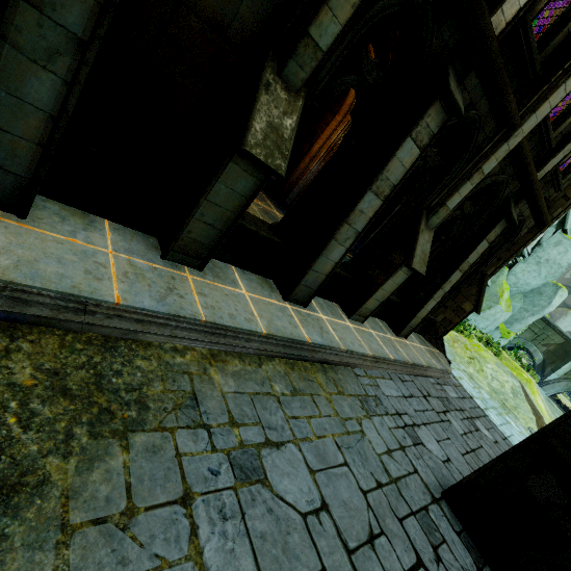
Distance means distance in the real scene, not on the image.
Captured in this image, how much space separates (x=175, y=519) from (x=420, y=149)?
21.1ft

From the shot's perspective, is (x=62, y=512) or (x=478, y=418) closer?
(x=62, y=512)

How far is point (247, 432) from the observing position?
3893 millimetres

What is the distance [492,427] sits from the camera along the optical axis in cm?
1056

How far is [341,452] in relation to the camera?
15.5 ft

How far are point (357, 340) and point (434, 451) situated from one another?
2695 mm

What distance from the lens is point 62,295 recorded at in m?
3.37

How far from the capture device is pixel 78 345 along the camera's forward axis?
3346mm

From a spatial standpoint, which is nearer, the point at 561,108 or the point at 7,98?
the point at 7,98

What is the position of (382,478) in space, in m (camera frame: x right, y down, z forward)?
(1.44, 2.86, 4.85)

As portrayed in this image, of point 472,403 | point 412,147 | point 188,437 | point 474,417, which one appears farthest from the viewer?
point 472,403

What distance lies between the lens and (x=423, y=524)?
15.4 feet

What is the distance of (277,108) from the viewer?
4.37 m

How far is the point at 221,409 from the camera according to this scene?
391 centimetres

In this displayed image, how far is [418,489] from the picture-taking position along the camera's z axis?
5.28 meters

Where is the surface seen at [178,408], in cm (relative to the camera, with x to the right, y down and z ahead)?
(-113, 130, 354)

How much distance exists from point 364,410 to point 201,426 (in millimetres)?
3530

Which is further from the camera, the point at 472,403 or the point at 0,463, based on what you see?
the point at 472,403

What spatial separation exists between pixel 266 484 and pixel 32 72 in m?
4.60

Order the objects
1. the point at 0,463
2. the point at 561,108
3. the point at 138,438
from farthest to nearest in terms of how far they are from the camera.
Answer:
the point at 561,108 > the point at 138,438 > the point at 0,463

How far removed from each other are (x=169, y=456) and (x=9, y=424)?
1.25m

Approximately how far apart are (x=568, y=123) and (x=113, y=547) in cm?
1165

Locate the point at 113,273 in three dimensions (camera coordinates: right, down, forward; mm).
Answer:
(-2046, -149, 4032)
